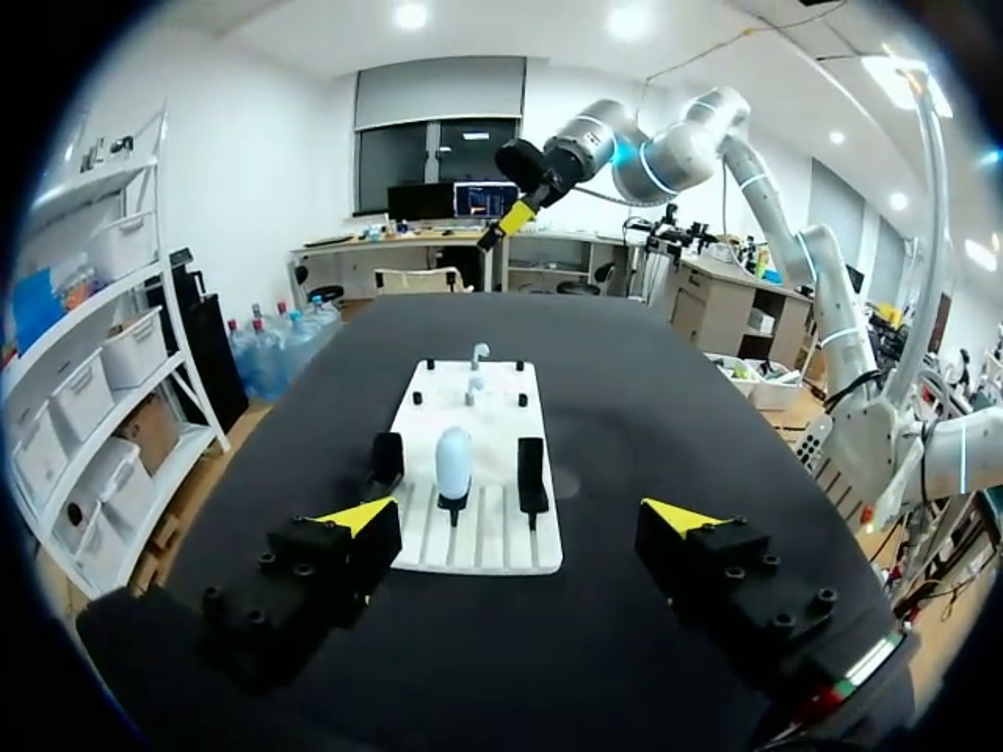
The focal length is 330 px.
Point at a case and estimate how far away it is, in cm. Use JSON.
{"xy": [453, 462], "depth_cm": 22.4}
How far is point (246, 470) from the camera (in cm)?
25.0
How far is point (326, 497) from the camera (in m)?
0.243
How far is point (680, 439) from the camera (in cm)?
34.0
